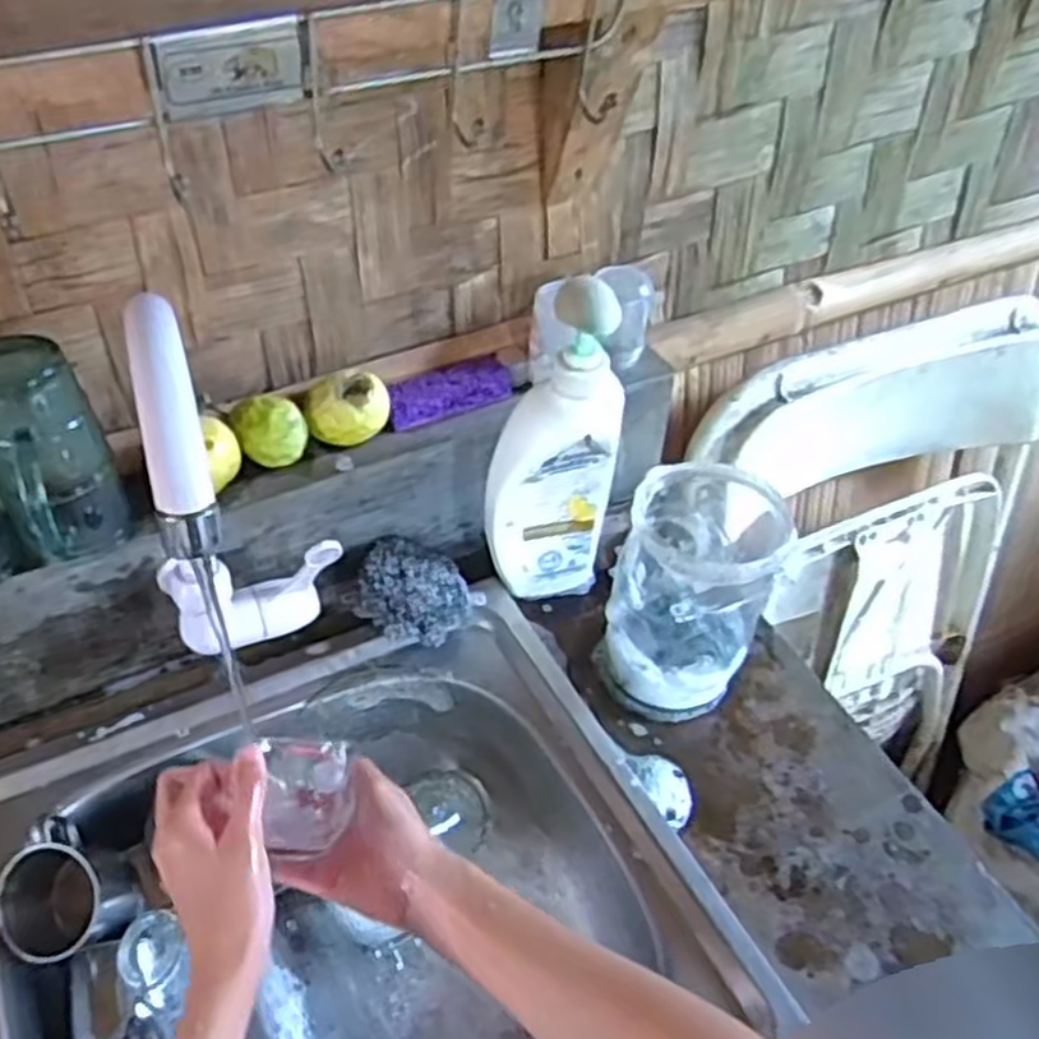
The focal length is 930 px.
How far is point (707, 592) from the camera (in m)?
0.583
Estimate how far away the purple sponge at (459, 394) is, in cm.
68.7
